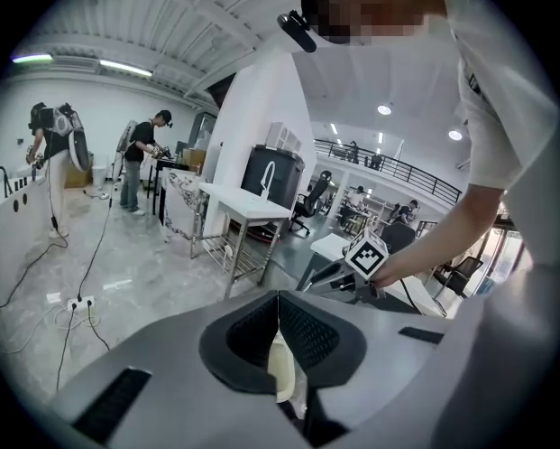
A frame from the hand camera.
Looking at this photo, what's the depth of point column 344, row 118? Answer in feet. Just the number. 17
Tell me how far into the scene point column 397, row 237 sits, measured from the camera. Answer in feet. Just the number. 4
how far away is point column 160, row 228 from point column 350, row 113
Answer in feet. Just the number. 25
how far behind point column 293, row 109, depth-wise, is point column 350, row 113? Answer in feet. Just the number. 7
Which is the closer of the two, point column 160, row 228 or point column 259, row 123? point column 259, row 123
Distance of point column 234, row 180 from the lens? Answer in feet. Just the number. 4
how far between point column 344, row 118 and point column 259, row 123
Answer in feet. Just the number. 21
